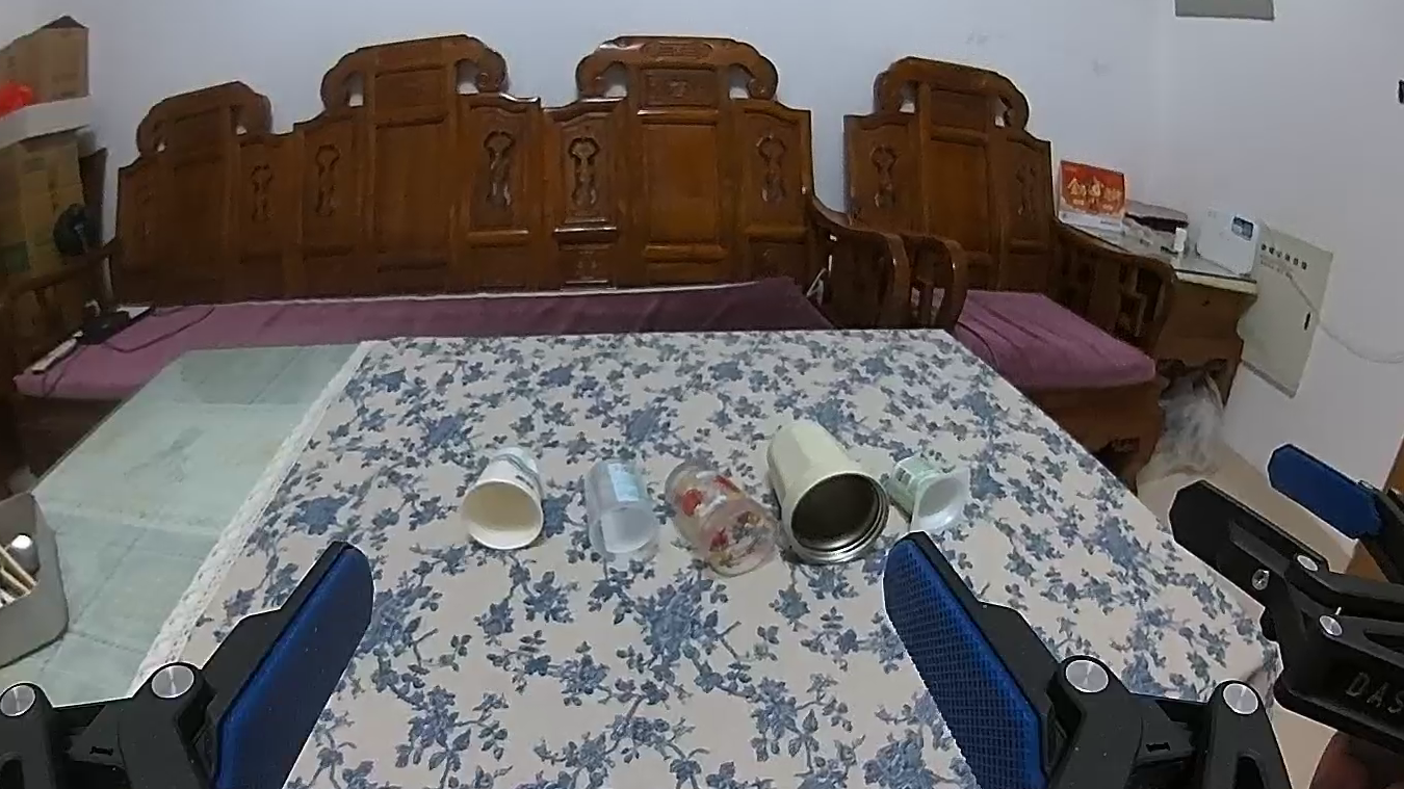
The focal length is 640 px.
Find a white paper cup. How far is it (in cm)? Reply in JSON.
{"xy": [501, 508], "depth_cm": 53.1}
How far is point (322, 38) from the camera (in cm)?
146.9
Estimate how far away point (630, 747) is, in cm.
35.5
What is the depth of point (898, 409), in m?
0.776
